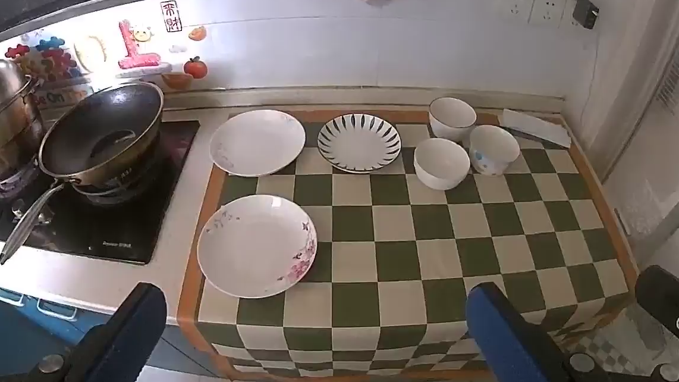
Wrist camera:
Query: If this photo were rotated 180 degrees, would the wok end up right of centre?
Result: yes
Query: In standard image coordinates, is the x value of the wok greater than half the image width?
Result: no
